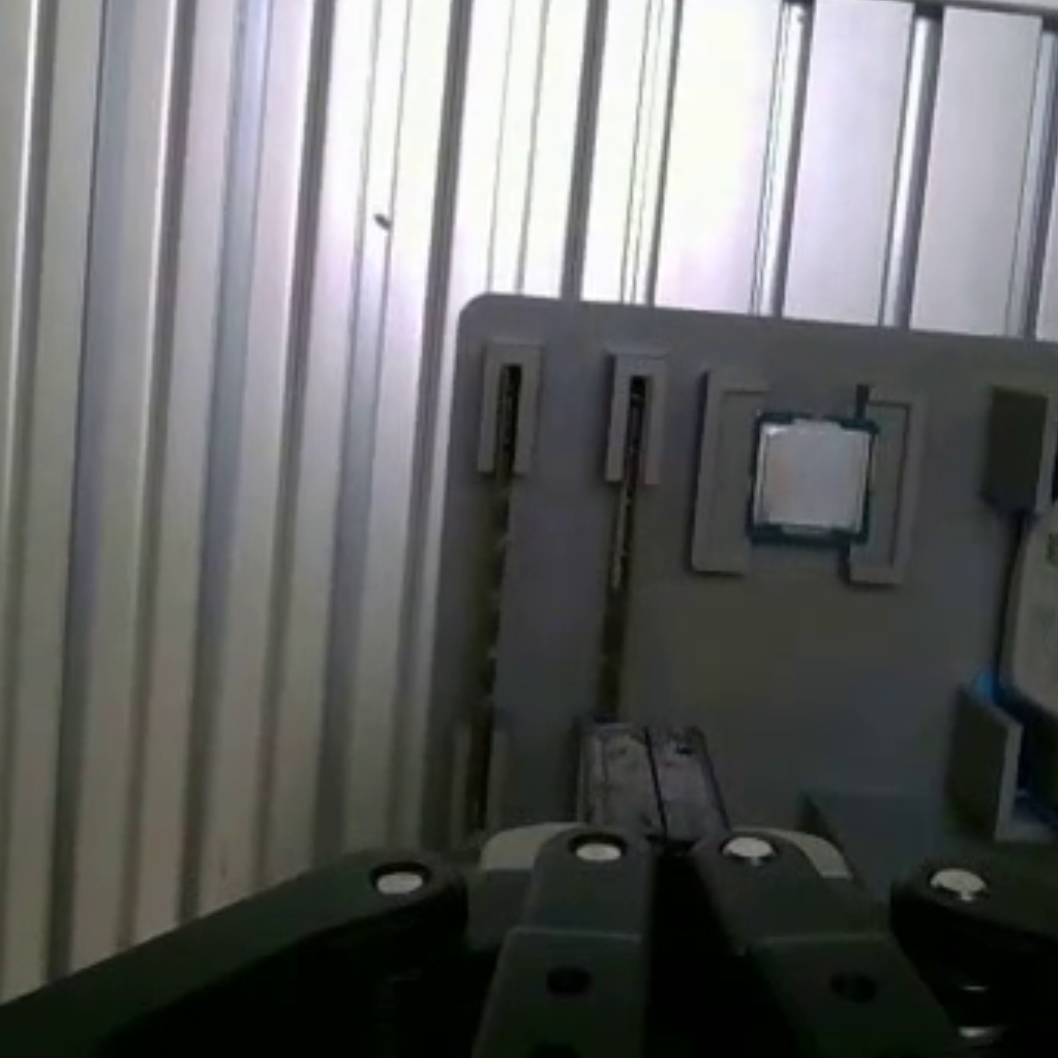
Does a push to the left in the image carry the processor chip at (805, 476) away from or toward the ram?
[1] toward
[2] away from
[1]
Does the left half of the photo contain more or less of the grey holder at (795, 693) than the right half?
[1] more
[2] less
[2]
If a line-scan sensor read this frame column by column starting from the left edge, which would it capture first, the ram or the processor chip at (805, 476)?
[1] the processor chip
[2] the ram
[2]
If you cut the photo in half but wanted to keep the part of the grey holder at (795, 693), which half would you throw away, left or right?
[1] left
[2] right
[1]
